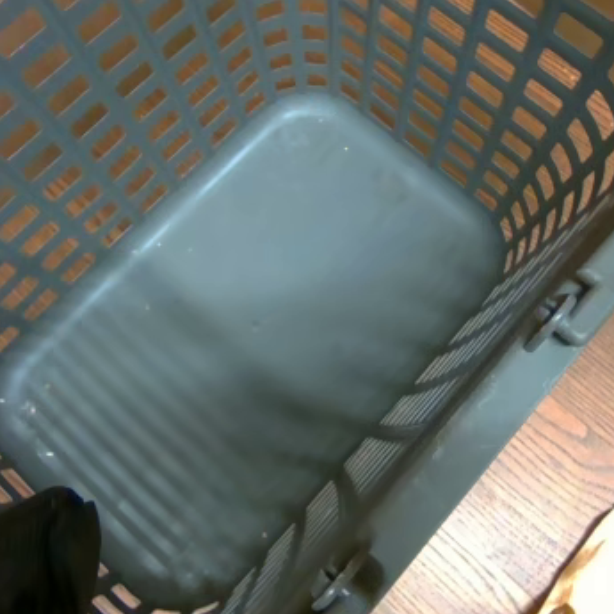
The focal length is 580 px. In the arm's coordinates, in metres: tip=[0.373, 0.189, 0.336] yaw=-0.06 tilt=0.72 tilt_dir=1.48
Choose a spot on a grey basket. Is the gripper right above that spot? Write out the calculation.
Grey basket: pixel (242, 335)
Going straight down, the gripper lands at: (359, 508)
Offset right in the picture: about -0.085 m
Offset up in the picture: about 0.109 m
Picture right, in the arm's axes = (cos(yaw), sin(yaw)) = (cos(-0.06), sin(-0.06)) = (0.998, -0.060)
Picture up, in the arm's axes = (-sin(yaw), cos(yaw)) = (0.060, 0.998)
Move = offset right * picture right + offset up * picture up = -0.085 * (0.998, -0.060) + 0.109 * (0.060, 0.998) = (-0.078, 0.114) m
New position = tip + move = (0.373, 0.189) + (-0.078, 0.114) = (0.295, 0.303) m
Length of the move = sqrt((-0.078)^2 + 0.114^2) = 0.138 m
Lined up (within 0.02 m)? 0.138 >= 0.02, so no
